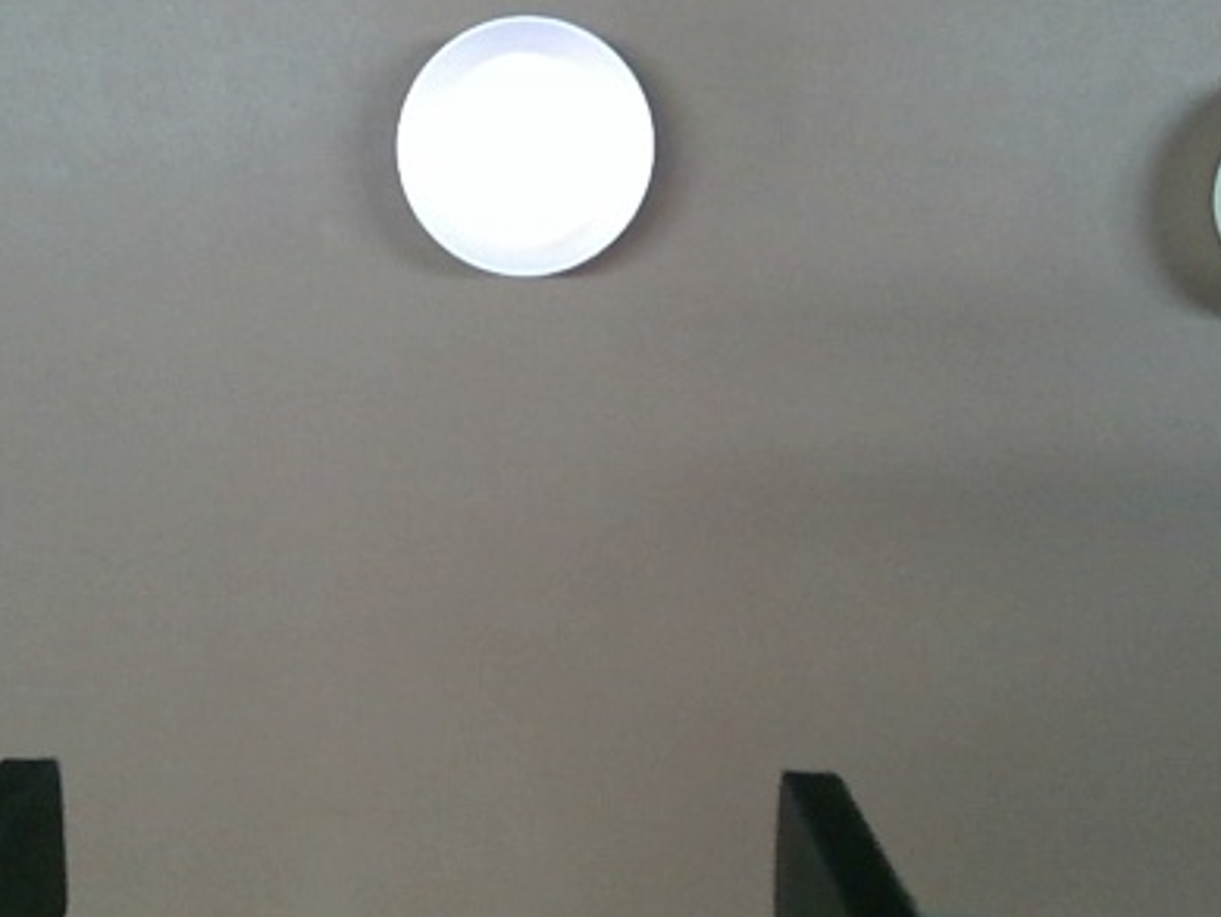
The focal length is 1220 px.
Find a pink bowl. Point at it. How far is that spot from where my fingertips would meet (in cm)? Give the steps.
Where the fingertips would meet: at (422, 841), depth: about 16.4 cm
Pink bowl: at (527, 145), depth: about 59.7 cm
Forward = object depth - fingertip depth = 59.7 - 16.4 = 43.3 cm
Right of the fingertips: about 2.5 cm
Down from the fingertips: about -17.9 cm
Distance = sqrt(forward^2 + right^2 + down^2) = sqrt(43.3^2 + 2.5^2 + (-17.9)^2) = 46.9 cm
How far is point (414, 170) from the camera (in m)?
0.586
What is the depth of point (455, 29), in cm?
60.2
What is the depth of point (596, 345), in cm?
62.4
